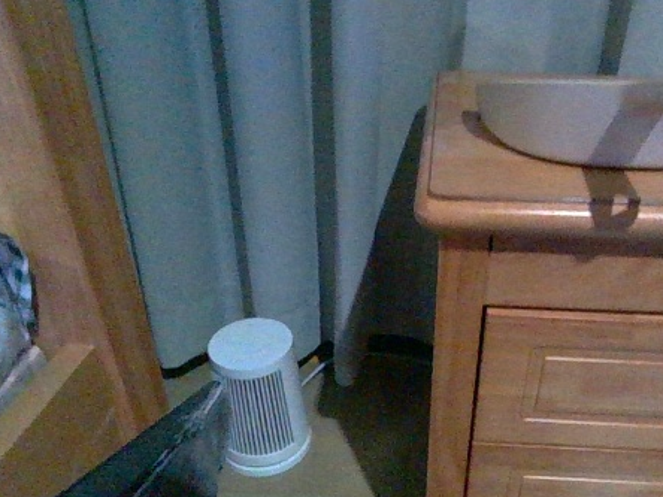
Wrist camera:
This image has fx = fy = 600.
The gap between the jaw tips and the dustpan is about 37.9 cm.
